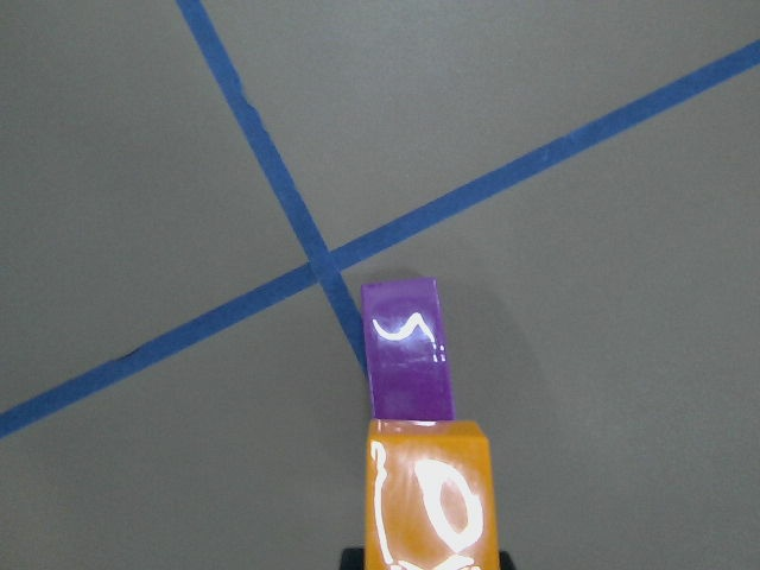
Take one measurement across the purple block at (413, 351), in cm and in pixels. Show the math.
Physical size ≈ 3.0 cm
Edge pixels: (367, 357), (445, 347)
Size in pixels = √((445 - 367)² + (357 - 347)²) = 79 px
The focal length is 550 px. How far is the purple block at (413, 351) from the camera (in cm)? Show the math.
Depth = focal length · physical size / size in pixels = 550 · 3.0 / 79 = 20.9 cm
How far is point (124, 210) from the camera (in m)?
0.25
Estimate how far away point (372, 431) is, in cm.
15.0
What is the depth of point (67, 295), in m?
0.25
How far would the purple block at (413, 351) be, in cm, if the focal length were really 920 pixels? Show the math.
Depth = focal length · physical size / size in pixels = 920 · 3.0 / 79 = 34.9 cm
